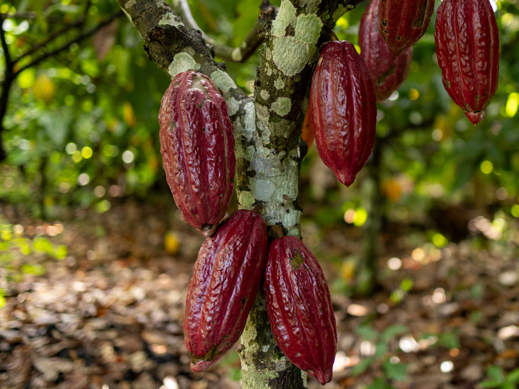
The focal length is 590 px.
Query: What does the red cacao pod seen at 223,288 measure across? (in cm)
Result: My estimate is 7.0 centimetres.
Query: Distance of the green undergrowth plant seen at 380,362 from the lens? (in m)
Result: 1.399 metres, roughly.
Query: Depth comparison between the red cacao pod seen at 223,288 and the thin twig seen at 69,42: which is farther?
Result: Probably the thin twig.
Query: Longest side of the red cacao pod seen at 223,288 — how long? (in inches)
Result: I make the red cacao pod seen at 223,288 about 7.2 inches.
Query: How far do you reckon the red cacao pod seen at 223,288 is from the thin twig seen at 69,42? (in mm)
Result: Around 813 millimetres, point to point.
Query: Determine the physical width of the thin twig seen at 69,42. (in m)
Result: Best guess: 0.012 metres.
